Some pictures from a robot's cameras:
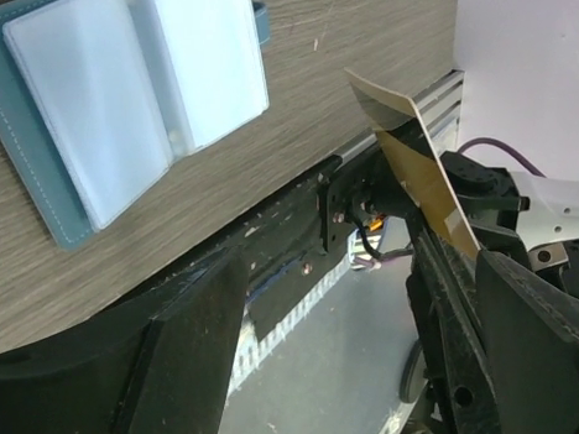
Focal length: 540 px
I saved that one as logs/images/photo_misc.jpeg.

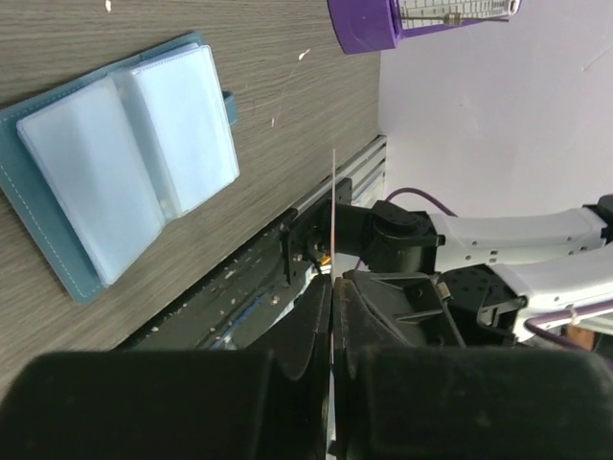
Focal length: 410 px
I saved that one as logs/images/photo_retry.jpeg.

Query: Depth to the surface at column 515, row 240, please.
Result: Depth: 444 millimetres.
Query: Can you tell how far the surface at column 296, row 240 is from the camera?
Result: It's roughly 466 millimetres from the lens.
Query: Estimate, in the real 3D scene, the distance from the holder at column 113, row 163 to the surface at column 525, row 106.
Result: It's about 635 millimetres.
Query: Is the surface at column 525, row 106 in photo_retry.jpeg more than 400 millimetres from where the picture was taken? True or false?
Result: True.
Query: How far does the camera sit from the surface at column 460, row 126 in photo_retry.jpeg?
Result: Looks like 698 millimetres.
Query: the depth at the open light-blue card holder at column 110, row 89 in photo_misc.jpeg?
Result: Somewhere near 243 millimetres.
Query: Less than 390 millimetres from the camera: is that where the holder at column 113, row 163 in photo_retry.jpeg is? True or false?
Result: True.
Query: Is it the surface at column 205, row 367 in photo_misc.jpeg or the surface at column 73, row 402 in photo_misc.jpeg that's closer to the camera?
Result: Going with the surface at column 73, row 402 in photo_misc.jpeg.
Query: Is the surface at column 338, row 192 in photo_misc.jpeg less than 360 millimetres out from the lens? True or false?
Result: False.
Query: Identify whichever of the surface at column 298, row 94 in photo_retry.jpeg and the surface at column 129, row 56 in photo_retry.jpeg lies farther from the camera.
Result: That's the surface at column 298, row 94 in photo_retry.jpeg.
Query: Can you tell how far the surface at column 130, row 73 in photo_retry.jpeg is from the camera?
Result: Maybe 228 millimetres.
